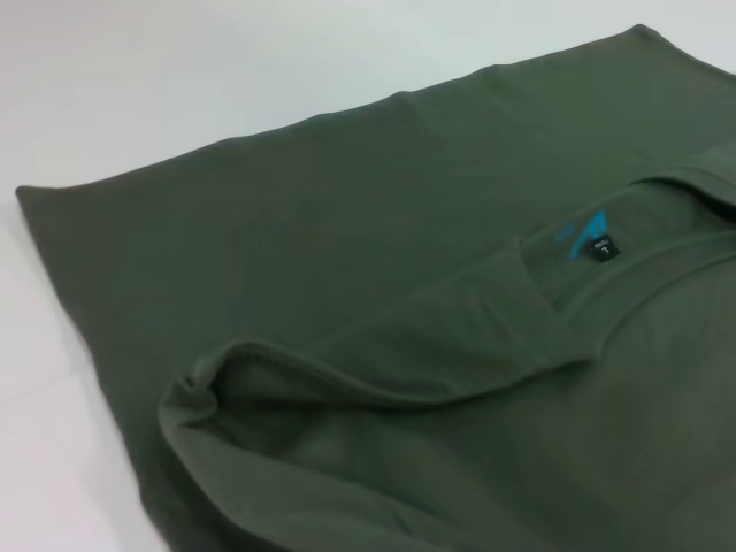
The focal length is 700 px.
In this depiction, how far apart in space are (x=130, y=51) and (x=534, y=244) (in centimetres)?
38.4

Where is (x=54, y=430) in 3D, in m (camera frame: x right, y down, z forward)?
(-0.132, 0.065, 0.307)

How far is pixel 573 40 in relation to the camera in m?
0.599

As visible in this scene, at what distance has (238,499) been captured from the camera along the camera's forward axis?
0.278 meters

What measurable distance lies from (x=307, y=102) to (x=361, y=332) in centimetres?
24.4

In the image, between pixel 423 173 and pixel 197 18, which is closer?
pixel 423 173

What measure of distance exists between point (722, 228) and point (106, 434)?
0.346m

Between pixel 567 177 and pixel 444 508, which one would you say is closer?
pixel 444 508

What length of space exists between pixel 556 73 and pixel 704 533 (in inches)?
15.28

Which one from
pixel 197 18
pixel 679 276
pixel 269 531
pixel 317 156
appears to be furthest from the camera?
pixel 197 18

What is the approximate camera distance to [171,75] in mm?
551

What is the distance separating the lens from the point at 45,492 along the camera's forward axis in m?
0.285

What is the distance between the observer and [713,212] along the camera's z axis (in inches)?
16.28

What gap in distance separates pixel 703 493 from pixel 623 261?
138mm

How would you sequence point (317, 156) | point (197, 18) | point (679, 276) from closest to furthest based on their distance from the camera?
point (679, 276) < point (317, 156) < point (197, 18)

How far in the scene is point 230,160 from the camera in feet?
1.520

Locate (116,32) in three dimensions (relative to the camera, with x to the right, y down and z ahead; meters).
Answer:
(-0.209, -0.213, 0.609)

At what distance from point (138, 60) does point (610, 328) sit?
1.397ft

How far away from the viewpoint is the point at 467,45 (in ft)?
1.944

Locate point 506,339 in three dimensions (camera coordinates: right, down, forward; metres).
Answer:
(0.069, 0.028, 0.332)

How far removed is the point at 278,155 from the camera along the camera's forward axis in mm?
467

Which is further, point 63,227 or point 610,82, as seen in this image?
point 610,82

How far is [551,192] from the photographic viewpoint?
43.5cm
